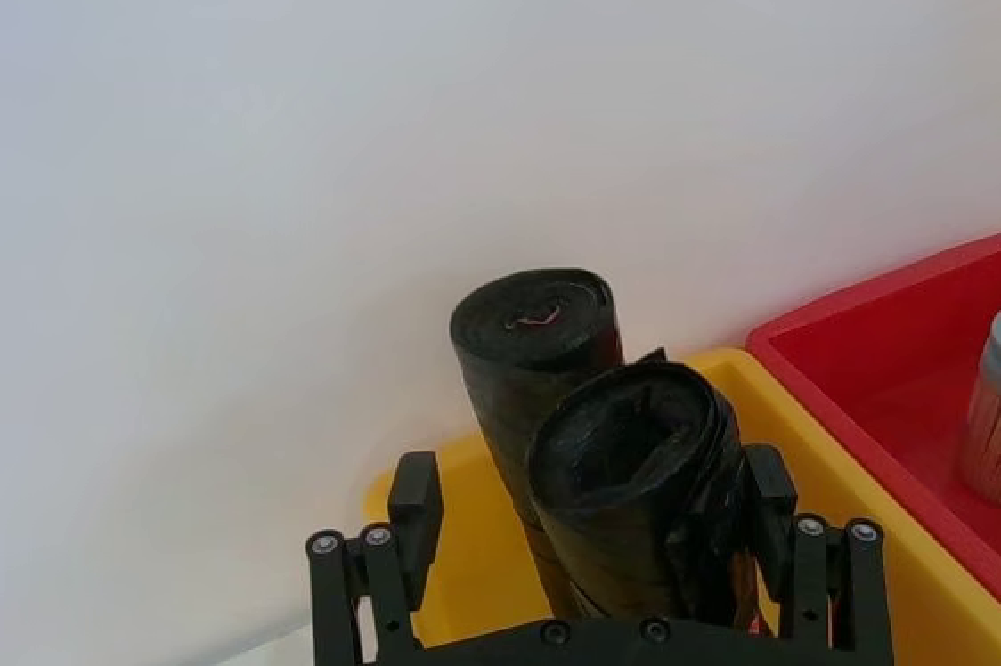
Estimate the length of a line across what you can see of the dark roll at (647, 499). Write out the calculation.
Actual size ≈ 4.5 cm
Endpoints: (539, 511), (741, 490)
Size in pixels = sqrt((741 - 539)^2 + (511 - 490)^2) = 203 px
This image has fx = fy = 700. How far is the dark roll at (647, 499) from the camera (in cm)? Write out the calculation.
Distance = focal length * actual size / size in pixels = 700 * 4.5 / 203 = 15.5 cm
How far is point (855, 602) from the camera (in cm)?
13.4
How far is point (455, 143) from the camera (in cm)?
24.6
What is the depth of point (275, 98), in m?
0.218
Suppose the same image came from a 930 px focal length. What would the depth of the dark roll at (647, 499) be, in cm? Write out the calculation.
Distance = focal length * actual size / size in pixels = 930 * 4.5 / 203 = 20.6 cm
